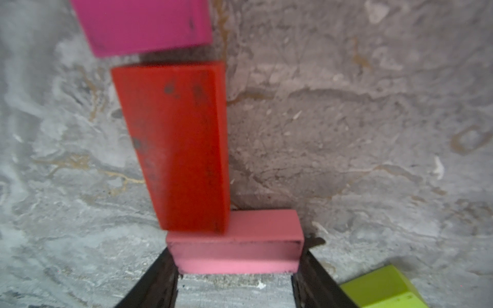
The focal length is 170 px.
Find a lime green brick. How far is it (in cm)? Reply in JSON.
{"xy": [382, 289], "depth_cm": 10.1}
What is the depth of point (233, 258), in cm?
7.8
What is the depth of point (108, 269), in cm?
11.4
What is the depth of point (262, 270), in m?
0.083
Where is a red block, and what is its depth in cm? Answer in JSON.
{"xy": [172, 97], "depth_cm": 4.6}
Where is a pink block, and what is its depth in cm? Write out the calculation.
Location: (259, 246)
Opposite edges: (167, 243), (303, 240)
Size in pixels = √((303 − 167)² + (243 − 240)²) = 136 px
Physical size ≈ 5.8 cm
Depth = focal length × physical size / size in pixels = 170 × 5.8 / 136 = 7.2 cm
